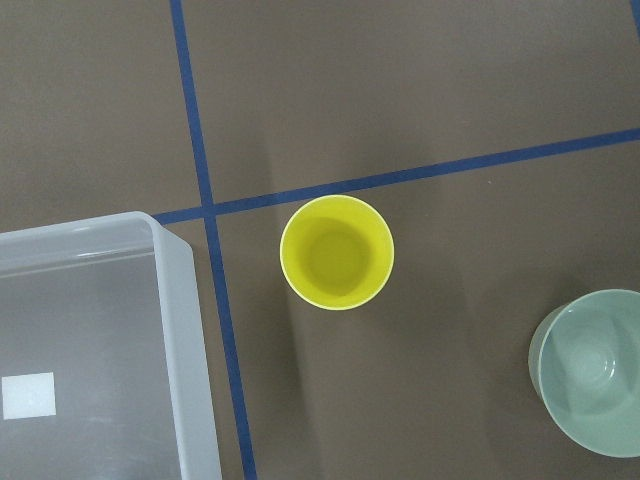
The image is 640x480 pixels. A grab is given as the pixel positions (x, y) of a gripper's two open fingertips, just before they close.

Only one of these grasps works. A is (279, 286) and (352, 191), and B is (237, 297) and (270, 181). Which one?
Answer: A

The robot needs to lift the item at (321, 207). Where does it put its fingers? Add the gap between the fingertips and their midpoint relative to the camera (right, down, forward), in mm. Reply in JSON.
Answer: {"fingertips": [[277, 237], [396, 270]], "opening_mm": 90, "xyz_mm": [12, 8, 340]}

